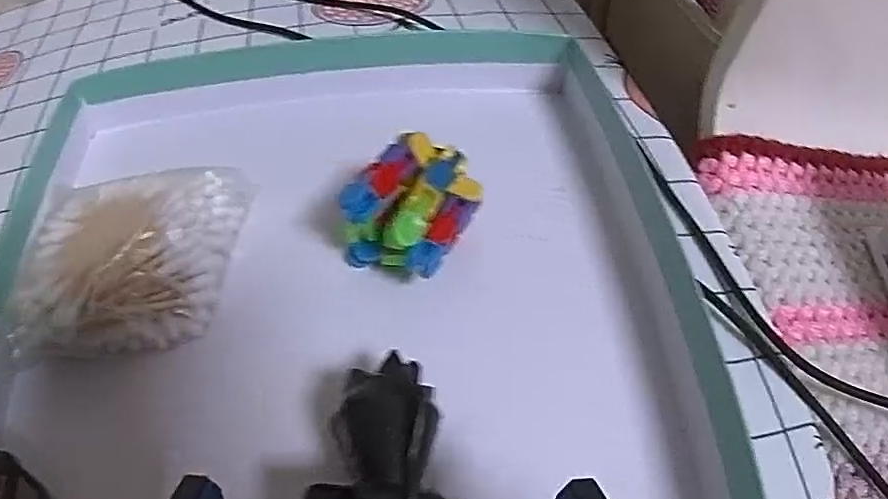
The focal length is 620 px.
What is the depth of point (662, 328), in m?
0.188
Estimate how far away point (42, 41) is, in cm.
33.2
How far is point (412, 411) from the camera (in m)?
0.152
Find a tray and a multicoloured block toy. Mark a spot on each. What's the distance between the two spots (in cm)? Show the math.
Tray: at (563, 346), depth ≈ 19.3 cm
Multicoloured block toy: at (408, 207), depth ≈ 18.2 cm
Offset in the image plane ≈ 6.6 cm
Depth offset = 19.3 − 18.2 = 1.1 cm
Distance = √(offset in the image plane² + depth offset²) = √(6.6² + 1.1²) = 6.7 cm
